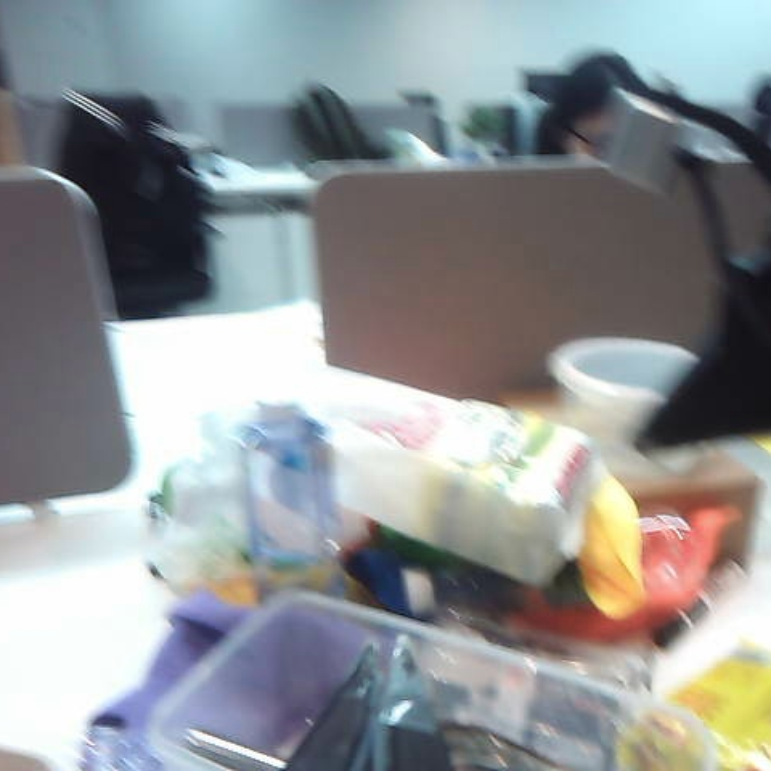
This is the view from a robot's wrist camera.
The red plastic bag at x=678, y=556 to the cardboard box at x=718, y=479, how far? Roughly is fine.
89 mm.
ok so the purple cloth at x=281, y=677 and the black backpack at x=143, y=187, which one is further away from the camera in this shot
The black backpack.
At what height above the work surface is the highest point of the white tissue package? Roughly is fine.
193 mm.
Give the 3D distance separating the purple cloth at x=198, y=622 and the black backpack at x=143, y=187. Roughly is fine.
3075 mm.
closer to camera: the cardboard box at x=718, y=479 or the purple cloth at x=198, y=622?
The purple cloth.
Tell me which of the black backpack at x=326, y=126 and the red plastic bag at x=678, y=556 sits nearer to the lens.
The red plastic bag.
